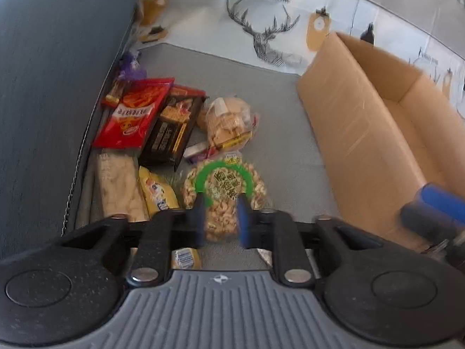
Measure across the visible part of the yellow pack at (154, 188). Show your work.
Real size ≈ 2.6 cm
Edge pixels: (142, 192), (169, 184)
Size in the image = √((169 − 142)² + (192 − 184)²) = 28 px
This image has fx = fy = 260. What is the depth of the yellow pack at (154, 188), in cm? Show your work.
Distance from the camera = focal length × real size / size in the image = 260 × 2.6 / 28 = 24.1 cm
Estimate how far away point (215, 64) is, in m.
0.429
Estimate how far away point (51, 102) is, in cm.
15.1
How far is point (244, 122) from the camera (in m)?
0.296
